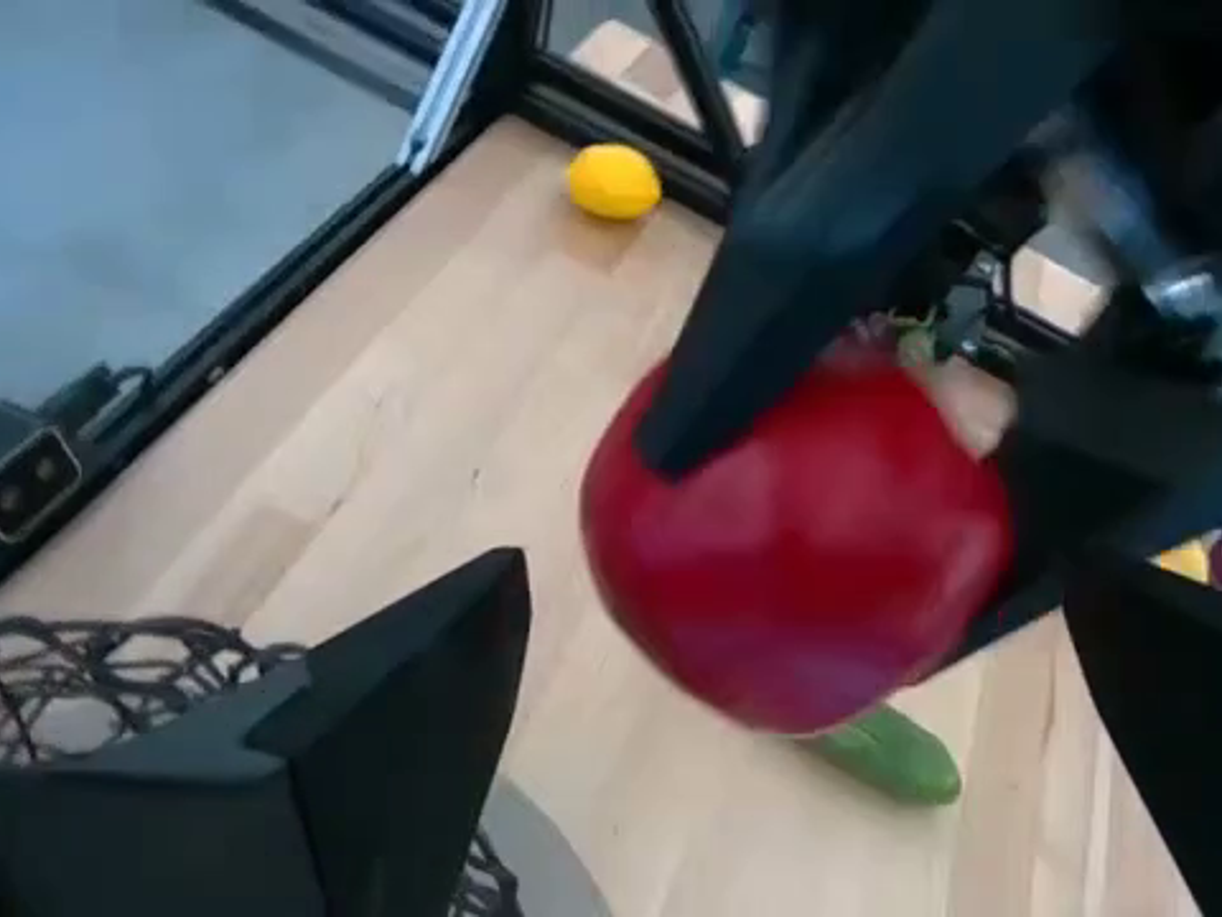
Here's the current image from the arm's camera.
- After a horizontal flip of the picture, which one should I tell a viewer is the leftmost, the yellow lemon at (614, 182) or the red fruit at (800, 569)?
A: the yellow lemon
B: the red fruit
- B
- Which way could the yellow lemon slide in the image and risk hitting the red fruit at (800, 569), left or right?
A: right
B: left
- A
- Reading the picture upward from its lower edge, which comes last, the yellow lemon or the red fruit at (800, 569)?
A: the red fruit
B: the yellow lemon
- B
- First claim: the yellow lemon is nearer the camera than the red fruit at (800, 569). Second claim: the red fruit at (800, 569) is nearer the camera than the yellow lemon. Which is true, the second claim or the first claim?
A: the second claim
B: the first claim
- A
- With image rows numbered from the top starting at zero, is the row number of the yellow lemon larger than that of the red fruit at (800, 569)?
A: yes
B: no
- B
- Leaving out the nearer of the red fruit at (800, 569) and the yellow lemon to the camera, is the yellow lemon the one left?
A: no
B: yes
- B
